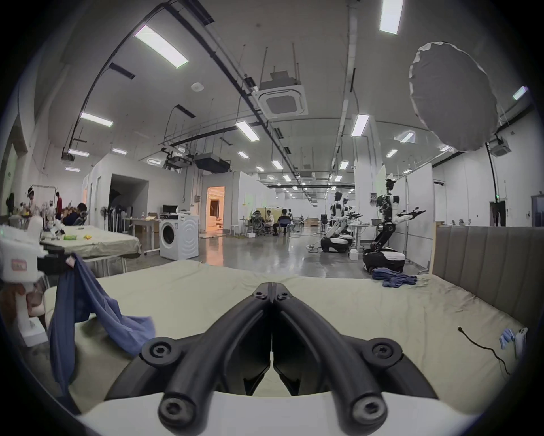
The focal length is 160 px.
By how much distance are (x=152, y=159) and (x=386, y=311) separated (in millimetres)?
9326

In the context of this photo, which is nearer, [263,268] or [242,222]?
[263,268]

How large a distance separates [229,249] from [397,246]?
4348 millimetres

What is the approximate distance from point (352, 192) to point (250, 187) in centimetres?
498.5

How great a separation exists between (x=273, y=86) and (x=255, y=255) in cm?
379.1

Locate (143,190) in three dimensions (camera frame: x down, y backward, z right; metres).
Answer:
(-1.228, -5.709, -5.763)

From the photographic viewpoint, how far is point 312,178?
26.031 feet

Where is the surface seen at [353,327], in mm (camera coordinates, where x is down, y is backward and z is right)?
(381, -431, 286)

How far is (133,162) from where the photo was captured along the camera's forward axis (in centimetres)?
500.6

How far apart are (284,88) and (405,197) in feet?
11.101

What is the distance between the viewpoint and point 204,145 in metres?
7.228

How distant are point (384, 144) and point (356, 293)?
26.411ft

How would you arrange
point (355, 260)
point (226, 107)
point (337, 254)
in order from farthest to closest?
point (226, 107) → point (337, 254) → point (355, 260)

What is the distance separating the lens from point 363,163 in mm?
5627

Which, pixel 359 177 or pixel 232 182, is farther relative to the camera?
pixel 232 182

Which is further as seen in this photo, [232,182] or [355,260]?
[232,182]

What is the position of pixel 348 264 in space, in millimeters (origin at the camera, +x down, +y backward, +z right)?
(910, -2836, 1497)

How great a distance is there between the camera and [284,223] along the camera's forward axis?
6809mm

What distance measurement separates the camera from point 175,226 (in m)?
2.537

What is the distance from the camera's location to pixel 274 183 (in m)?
8.276

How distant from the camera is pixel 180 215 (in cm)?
257.9

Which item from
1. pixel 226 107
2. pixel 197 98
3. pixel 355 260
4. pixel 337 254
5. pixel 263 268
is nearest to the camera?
pixel 263 268

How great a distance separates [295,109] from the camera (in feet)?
10.488
